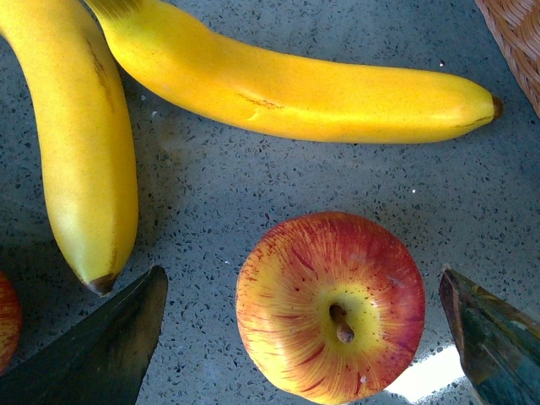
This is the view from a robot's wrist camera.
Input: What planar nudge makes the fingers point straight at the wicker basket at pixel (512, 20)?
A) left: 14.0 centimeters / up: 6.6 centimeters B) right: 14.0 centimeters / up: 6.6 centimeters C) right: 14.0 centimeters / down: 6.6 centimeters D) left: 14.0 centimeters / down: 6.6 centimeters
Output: B
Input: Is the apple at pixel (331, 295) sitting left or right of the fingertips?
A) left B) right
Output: B
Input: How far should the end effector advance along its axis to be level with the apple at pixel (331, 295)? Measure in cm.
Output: 0.8 centimeters
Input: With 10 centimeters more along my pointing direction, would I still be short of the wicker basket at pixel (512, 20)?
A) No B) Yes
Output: B
